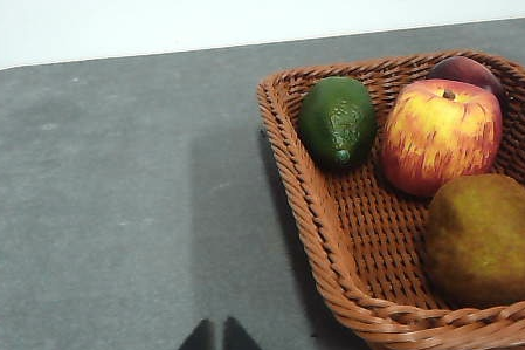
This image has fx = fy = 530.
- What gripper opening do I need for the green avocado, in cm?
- 5.4 centimetres
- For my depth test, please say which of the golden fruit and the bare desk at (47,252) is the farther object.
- the bare desk
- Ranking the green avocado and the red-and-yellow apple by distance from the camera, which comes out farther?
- the green avocado
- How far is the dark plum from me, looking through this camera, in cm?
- 36.9 centimetres
